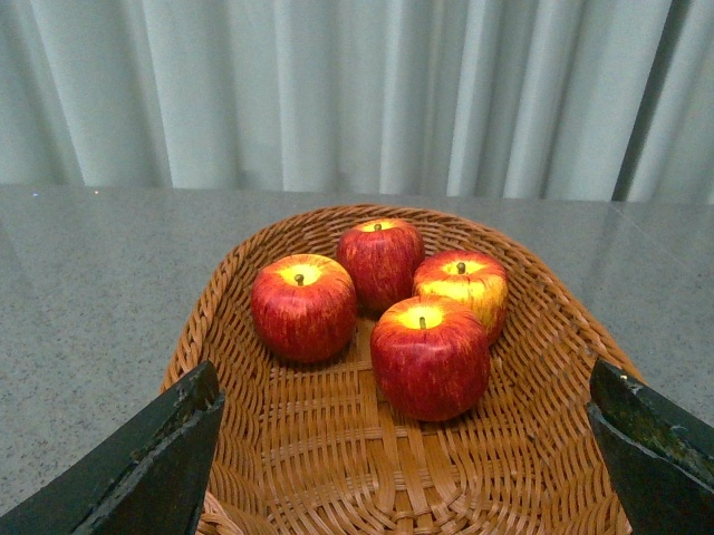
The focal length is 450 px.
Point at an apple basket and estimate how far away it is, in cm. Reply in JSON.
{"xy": [318, 457], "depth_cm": 24.7}
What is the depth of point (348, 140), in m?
0.65
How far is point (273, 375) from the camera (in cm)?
29.8
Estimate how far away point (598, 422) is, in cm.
9.5
